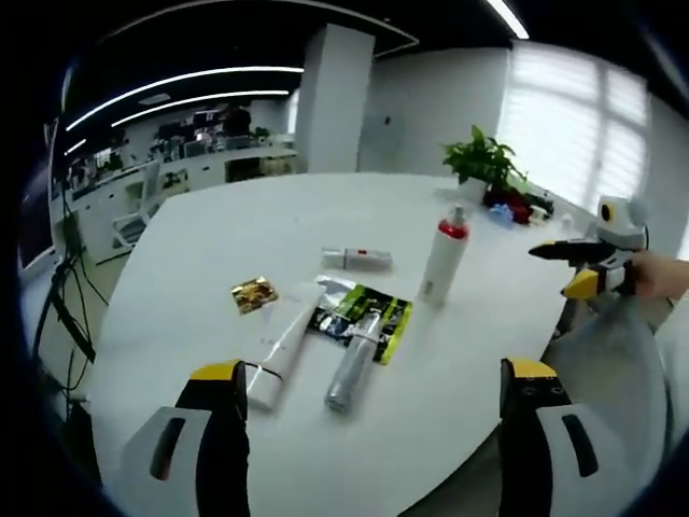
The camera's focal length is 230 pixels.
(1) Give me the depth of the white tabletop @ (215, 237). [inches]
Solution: 17.5 in
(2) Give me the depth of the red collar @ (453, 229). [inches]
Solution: 11.0 in
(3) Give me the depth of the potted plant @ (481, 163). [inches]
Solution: 32.3 in
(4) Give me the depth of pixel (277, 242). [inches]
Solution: 17.8 in
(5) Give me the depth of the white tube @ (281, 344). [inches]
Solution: 8.7 in
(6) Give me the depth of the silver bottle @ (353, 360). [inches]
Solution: 8.4 in
